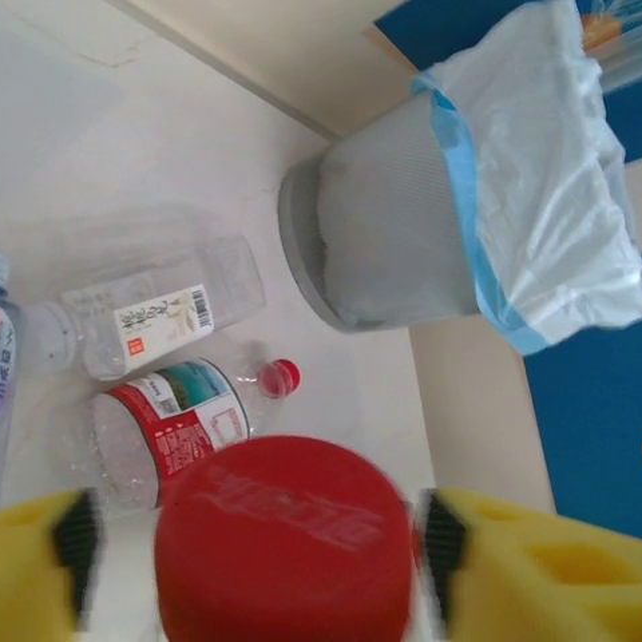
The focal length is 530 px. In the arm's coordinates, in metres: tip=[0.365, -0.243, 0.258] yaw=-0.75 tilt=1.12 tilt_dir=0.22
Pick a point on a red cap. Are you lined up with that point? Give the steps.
Red cap: at (280, 535)
Where the gripper would land if lowered vertically: (256, 516)
Error right in the picture ≈ -0.002 m
Error up in the picture ≈ -0.003 m
Picture right, in the arm's axes = (cos(yaw), sin(yaw)) = (cos(-0.75), sin(-0.75)) = (0.732, -0.682)
Picture up, in the arm's axes = (-sin(yaw), cos(yaw)) = (0.682, 0.732)
Move = error right × picture right + error up × picture up = -0.002 × (0.732, -0.682) + (-0.003) × (0.682, 0.732) = (-0.004, -0.001) m
New position = tip + move = (0.365, -0.243) + (-0.004, -0.001) = (0.361, -0.244) m
Distance to move = √((-0.004)² + (-0.001)²) = 0.004 m
Lined up (within 0.02 m)? 0.004 < 0.02, so yes
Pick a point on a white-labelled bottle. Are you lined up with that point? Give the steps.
White-labelled bottle: at (154, 309)
Where the gripper would land if lowered vertically: (256, 516)
Error right in the picture ≈ 0.115 m (measured parallel to the ground, though from here the point appears left of the landing spot)
Error up in the picture ≈ 0.132 m
Picture right, in the arm's axes = (cos(yaw), sin(yaw)) = (cos(-0.75), sin(-0.75)) = (0.732, -0.682)
Picture up, in the arm's axes = (-sin(yaw), cos(yaw)) = (0.682, 0.732)
Move = error right × picture right + error up × picture up = 0.115 × (0.732, -0.682) + 0.132 × (0.682, 0.732) = (0.174, 0.018) m
New position = tip + move = (0.365, -0.243) + (0.174, 0.018) = (0.539, -0.225) m
Distance to move = √(0.174² + 0.018²) = 0.175 m
Lined up (within 0.02 m)? 0.175 ≥ 0.02, so no
